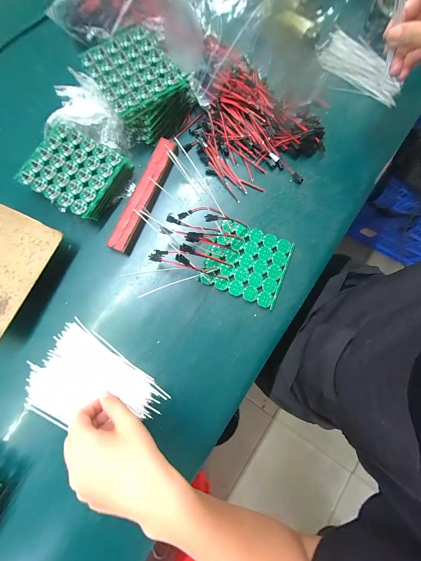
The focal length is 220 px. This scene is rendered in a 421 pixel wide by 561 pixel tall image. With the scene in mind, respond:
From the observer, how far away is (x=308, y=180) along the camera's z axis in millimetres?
362

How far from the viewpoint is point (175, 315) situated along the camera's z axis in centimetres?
32.0

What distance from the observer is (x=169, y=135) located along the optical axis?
0.365 metres

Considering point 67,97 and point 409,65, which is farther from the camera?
point 67,97

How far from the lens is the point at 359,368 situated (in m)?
0.225

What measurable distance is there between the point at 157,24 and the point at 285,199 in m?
0.314

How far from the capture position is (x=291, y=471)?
976 mm

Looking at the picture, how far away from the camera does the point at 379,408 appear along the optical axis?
0.194m

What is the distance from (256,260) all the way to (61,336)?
30.1cm

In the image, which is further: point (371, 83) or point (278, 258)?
point (371, 83)

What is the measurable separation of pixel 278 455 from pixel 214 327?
1.025 metres

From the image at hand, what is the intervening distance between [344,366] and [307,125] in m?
0.373

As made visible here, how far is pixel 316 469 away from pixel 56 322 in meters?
1.224

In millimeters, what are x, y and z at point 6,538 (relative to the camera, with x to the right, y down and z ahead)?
(-252, 318, 270)

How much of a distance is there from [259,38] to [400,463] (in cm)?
56.2

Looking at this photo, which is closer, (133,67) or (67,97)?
(133,67)

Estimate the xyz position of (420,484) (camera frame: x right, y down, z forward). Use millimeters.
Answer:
(149, 145, 156)

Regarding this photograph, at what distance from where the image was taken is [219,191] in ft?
1.186

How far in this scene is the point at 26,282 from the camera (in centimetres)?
28.9

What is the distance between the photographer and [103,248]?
0.329 meters

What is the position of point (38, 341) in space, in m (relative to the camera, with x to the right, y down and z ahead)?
(-0.242, 0.086, 0.308)
